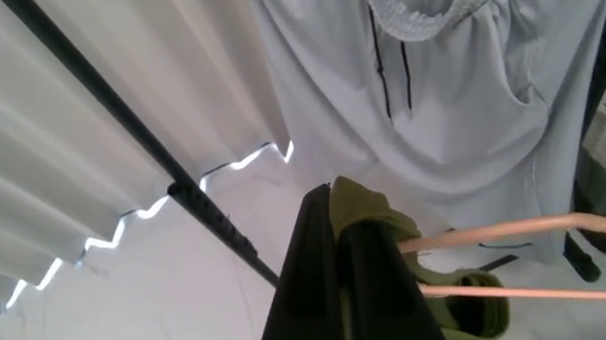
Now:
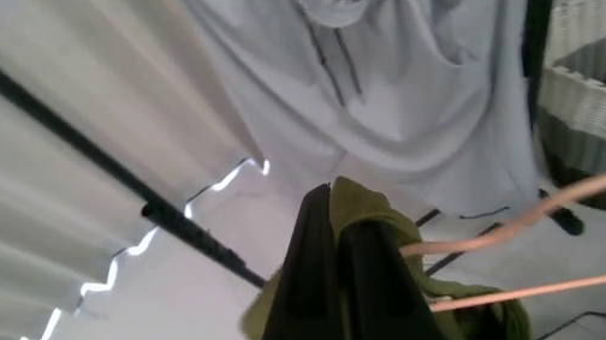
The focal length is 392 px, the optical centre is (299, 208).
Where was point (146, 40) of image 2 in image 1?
[193, 8]
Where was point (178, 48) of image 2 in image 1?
[223, 22]
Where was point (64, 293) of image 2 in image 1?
[68, 244]
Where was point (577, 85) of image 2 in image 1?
out of view
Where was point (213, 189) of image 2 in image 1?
[232, 167]
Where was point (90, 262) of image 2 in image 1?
[98, 218]
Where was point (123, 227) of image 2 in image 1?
[136, 190]
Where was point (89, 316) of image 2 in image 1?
[89, 270]
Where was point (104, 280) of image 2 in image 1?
[109, 238]
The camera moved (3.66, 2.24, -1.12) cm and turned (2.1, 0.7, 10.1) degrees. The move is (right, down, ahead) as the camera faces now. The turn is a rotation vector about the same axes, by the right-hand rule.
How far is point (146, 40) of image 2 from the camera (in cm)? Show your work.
Same point in image 1: (193, 8)
Lens distortion: small
Corrected for the turn = (193, 8) rotated by (-2.1, -0.7, -10.1) degrees = (158, 47)
Disparity in x = 158 - 146 = 12 px
Pixels from centre = 158 - 299 = -141 px
Depth = (focal length * move right - pixels from centre * move ahead) / disparity = (392 * 3.66 - (-141) * (-1.12)) / 12 = (1434.72 - 157.92) / 12 = 1276.8 / 12 = 106.4 cm
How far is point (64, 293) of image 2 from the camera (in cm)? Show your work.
Same point in image 1: (68, 244)
Lens distortion: small
Corrected for the turn = (68, 244) rotated by (-2.1, -0.7, -10.1) degrees = (71, 300)
Disparity in x = 71 - 64 = 7 px, too small to triangulate
Depth ≈ 155.2 cm
